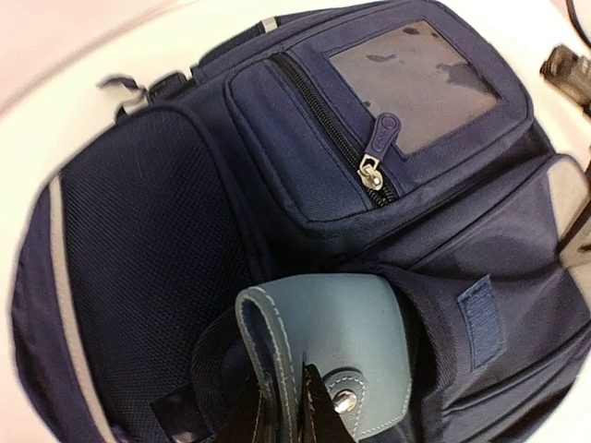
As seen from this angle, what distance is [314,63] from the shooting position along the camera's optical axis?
0.523ft

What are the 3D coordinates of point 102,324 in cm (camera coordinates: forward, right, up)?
(12.0, -8.4, -4.9)

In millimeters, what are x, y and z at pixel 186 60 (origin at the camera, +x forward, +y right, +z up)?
(284, -104, 159)

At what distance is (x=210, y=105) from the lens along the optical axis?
0.159m

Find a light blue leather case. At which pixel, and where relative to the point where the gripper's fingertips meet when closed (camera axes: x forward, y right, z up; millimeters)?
(360,323), offset (7, 25, 15)

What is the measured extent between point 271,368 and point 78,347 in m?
0.105

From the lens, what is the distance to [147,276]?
0.126m

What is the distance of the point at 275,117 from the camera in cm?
15.3

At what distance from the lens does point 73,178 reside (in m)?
0.145

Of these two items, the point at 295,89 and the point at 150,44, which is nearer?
the point at 295,89

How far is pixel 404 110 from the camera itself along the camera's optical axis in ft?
0.482

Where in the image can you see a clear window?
(416, 77)

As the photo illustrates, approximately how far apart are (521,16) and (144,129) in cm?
49.8

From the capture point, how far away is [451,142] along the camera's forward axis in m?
0.140

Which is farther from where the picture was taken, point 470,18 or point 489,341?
point 470,18

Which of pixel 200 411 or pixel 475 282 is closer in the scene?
pixel 200 411

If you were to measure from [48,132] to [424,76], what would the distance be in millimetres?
368

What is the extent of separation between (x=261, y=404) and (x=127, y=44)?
1.246ft

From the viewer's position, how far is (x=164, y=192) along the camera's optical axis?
0.137m
